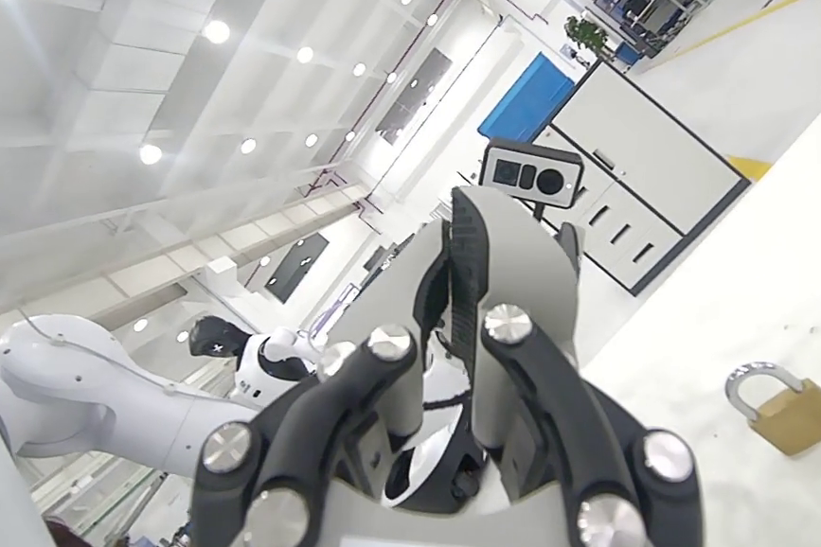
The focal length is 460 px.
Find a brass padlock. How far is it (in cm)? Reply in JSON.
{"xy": [792, 407], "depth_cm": 25.4}
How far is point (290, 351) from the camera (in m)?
1.555
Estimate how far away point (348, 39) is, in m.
5.256
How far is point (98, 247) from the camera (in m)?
4.127
